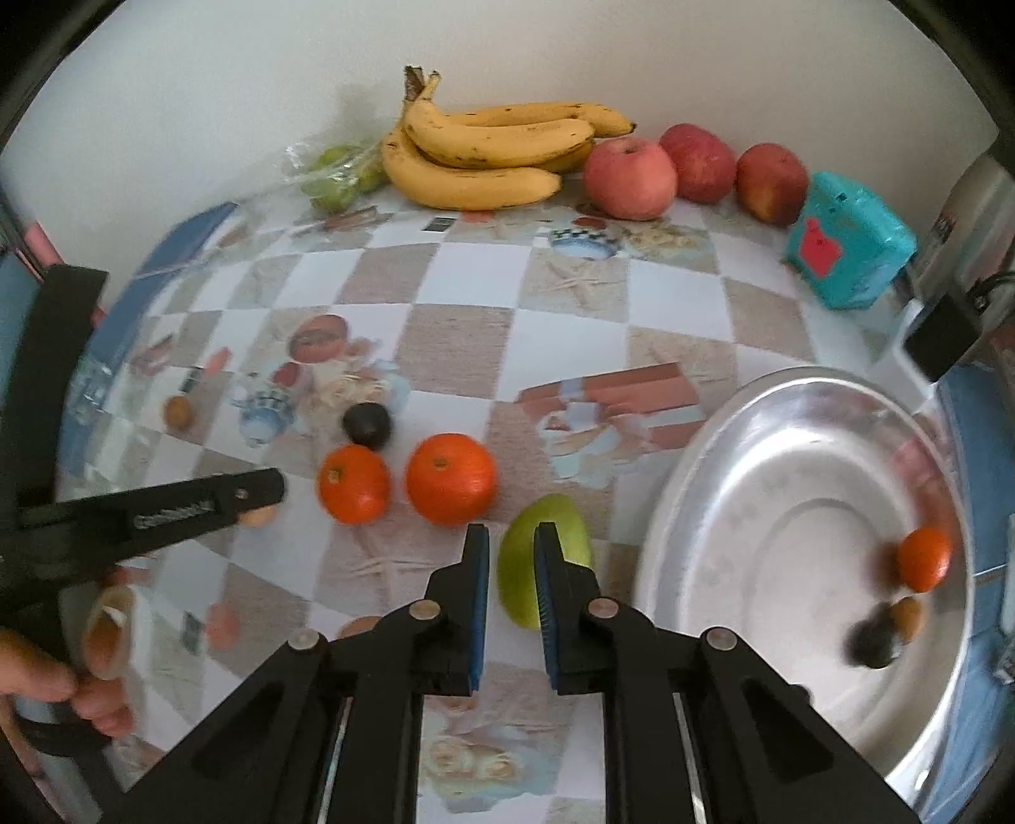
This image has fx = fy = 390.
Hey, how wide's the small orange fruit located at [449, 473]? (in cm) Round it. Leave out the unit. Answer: 4
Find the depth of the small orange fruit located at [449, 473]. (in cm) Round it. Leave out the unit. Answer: 15
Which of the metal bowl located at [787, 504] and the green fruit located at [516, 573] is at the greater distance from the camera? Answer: metal bowl
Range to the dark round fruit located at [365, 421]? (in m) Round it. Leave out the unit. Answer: 0.18
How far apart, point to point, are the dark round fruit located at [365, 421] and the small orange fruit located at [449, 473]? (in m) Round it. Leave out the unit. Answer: 0.06
